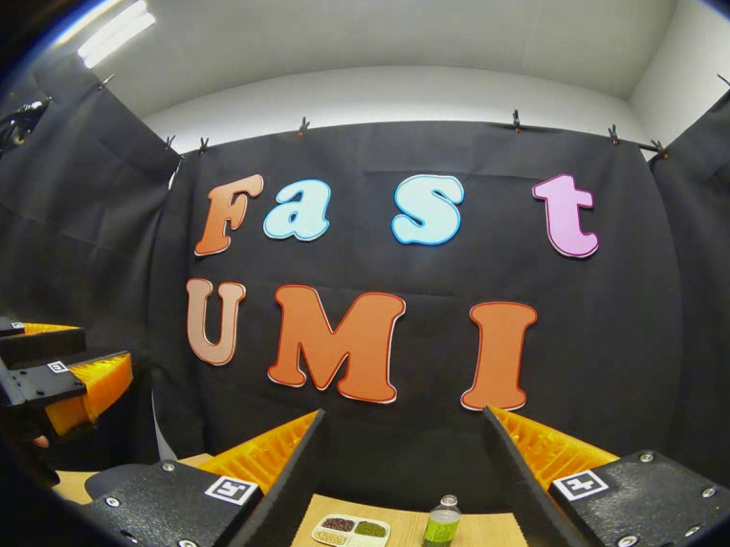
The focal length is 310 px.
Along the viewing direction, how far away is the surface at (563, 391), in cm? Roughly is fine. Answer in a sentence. Seen from the camera, the surface at (563, 391) lies at a depth of 56 cm.
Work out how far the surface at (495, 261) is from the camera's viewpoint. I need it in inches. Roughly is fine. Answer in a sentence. The surface at (495, 261) appears at a camera distance of 28 in.
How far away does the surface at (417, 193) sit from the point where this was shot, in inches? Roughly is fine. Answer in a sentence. Seen from the camera, the surface at (417, 193) lies at a depth of 32 in.
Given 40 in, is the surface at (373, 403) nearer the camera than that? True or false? true
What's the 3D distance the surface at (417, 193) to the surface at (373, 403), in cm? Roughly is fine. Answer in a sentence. The 3D distance between the surface at (417, 193) and the surface at (373, 403) comes to 64 cm.
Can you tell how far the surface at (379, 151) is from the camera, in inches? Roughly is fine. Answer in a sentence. The surface at (379, 151) has a depth from the camera of 36 in.
